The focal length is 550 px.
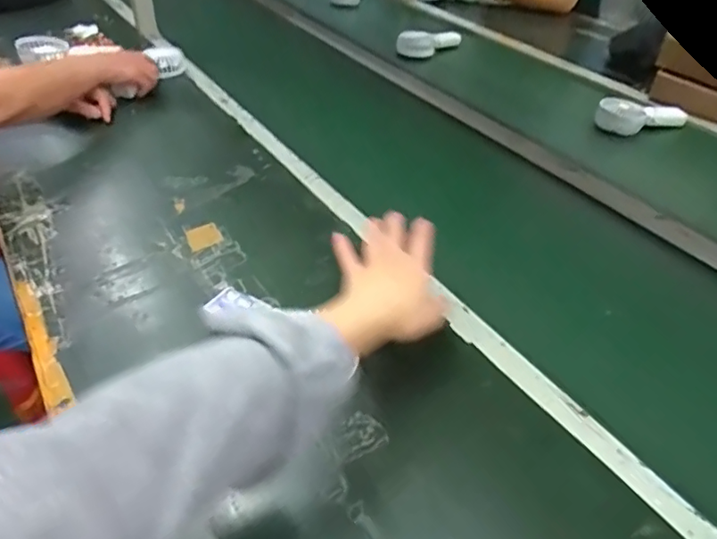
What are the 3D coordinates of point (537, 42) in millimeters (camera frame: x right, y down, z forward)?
(539, -685, 1655)

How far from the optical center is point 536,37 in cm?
164.7

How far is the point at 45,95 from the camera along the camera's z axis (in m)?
0.80

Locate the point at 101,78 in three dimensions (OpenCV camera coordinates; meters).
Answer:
(-0.411, -0.306, 0.877)

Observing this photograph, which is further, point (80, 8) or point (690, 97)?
point (80, 8)

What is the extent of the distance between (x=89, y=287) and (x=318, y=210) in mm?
312

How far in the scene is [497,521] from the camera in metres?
0.47

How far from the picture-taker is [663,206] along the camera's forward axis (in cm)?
116.3

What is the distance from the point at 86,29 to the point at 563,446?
1.21 m

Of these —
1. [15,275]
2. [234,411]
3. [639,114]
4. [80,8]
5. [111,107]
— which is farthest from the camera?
[80,8]

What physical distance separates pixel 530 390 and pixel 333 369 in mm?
282

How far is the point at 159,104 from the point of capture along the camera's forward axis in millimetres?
988

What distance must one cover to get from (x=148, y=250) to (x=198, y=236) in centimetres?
6.5

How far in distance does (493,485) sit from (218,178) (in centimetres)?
58.5

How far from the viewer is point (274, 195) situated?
31.85 inches

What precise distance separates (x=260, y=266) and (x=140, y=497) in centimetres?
44.4

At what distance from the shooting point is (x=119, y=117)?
936mm

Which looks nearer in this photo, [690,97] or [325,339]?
[325,339]

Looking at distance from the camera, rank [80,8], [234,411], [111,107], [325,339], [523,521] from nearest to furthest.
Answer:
[234,411]
[325,339]
[523,521]
[111,107]
[80,8]

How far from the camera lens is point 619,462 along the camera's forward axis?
50.4 centimetres

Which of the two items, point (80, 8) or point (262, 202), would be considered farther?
point (80, 8)

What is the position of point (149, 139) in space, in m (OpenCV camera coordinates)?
(-0.348, -0.216, 0.914)

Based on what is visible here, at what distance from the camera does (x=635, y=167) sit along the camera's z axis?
113.8 cm
